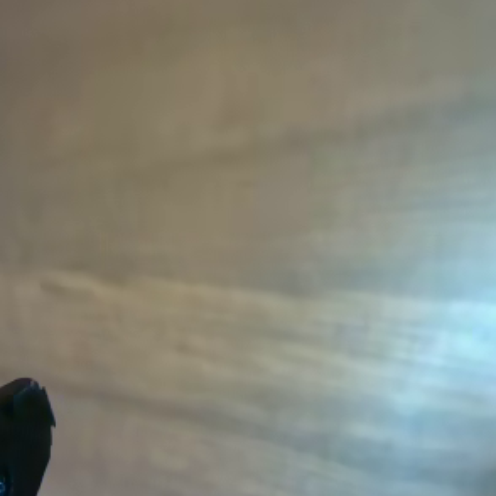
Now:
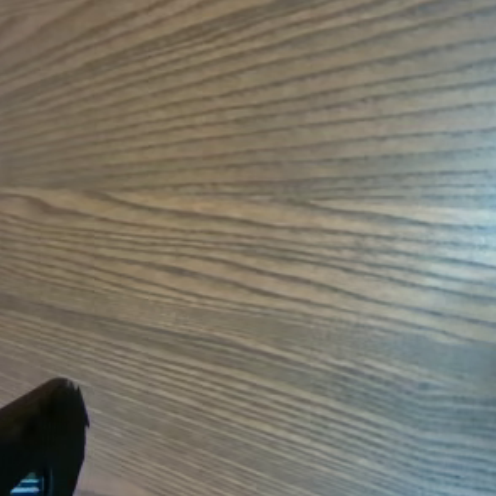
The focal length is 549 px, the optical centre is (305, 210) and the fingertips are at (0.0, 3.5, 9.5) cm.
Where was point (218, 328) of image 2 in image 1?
[214, 398]
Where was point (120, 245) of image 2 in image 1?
[129, 324]
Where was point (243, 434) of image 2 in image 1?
[231, 493]
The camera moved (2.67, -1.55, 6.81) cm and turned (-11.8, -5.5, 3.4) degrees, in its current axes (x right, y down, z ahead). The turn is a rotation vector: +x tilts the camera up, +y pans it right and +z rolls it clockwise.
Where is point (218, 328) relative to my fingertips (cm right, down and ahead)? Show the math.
In image 1: (214, 398)
Lens distortion: small
Without the rotation = (214, 398) rotated by (11.8, 5.5, -3.4) degrees = (278, 280)
Disparity in x = 278 - 218 = 60 px
Pixels from centre = 278 - 305 = -27 px
Depth = (focal length · move right - pixels from centre · move ahead) / disparity = (549 · 2.67 - (-27) · 6.81) / 60 = (1465.83 - (-183.87)) / 60 = 1649.7 / 60 = 27.5 cm
Right of the camera = (x - centre x) · depth / focal length = (218 - 305) · 27.5 / 549 = -4.4 cm
Down from the camera = (y - centre y) · depth / focal length = (328 - 210) · 27.5 / 549 = 5.9 cm
Offset = (right, down, depth) - fingertips = (-4.4, 5.9, 27.5) - (0.0, 3.5, 9.5) = (-4.4, 2.4, 18.0) cm
Between the fingers? no
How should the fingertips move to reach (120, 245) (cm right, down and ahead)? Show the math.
In image 1: (129, 324)
Lens distortion: small
Without the rotation = (129, 324) rotated by (11.8, 5.5, -3.4) degrees = (192, 216)
Disparity in x = 192 - 120 = 72 px
Pixels from centre = 192 - 305 = -113 px
Depth = (focal length · move right - pixels from centre · move ahead) / disparity = (549 · 2.67 - (-113) · 6.81) / 72 = (1465.83 - (-769.53)) / 72 = 2235.36 / 72 = 31.0 cm
Right of the camera = (x - centre x) · depth / focal length = (120 - 305) · 31.0 / 549 = -10.4 cm
Down from the camera = (y - centre y) · depth / focal length = (245 - 210) · 31.0 / 549 = 2.0 cm
Offset = (right, down, depth) - fingertips = (-10.4, 2.0, 31.0) - (0.0, 3.5, 9.5) = (-10.4, -1.5, 21.5) cm
Between the fingers? no
